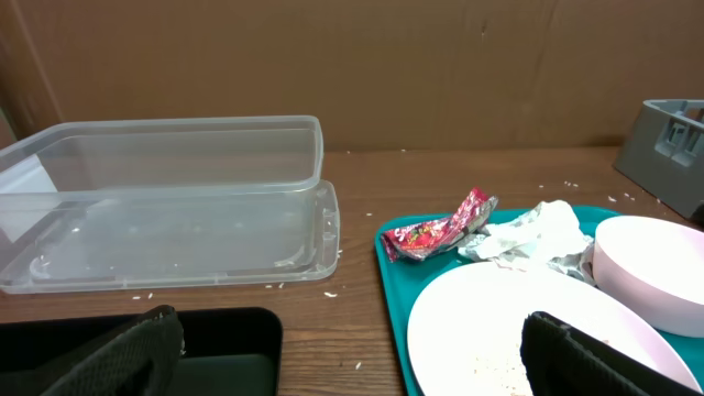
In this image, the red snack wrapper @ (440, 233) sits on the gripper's right.
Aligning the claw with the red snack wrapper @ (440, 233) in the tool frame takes 9.0 cm right and 12.0 cm down.
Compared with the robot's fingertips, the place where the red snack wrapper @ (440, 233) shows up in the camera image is higher.
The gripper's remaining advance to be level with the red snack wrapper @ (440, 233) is 24.2 cm.
